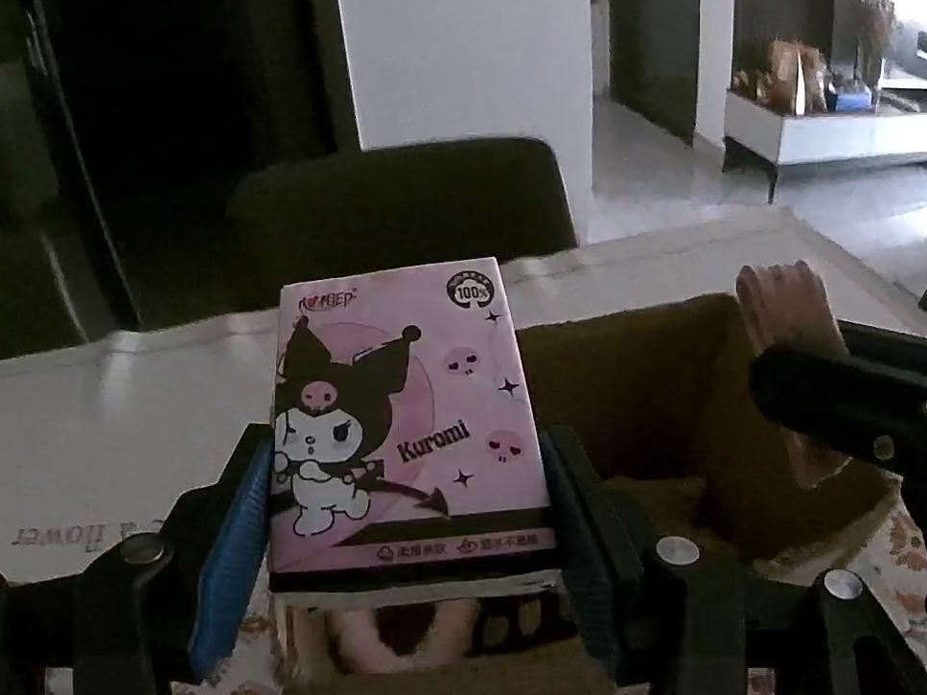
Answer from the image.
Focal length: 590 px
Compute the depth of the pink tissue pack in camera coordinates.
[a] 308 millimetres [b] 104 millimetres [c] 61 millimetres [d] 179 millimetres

b

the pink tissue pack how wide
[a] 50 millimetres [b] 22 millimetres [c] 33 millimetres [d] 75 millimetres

a

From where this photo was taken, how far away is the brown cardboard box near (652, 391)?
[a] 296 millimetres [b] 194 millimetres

a

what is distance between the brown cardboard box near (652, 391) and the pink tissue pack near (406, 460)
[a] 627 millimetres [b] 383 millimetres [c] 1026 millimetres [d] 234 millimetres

d

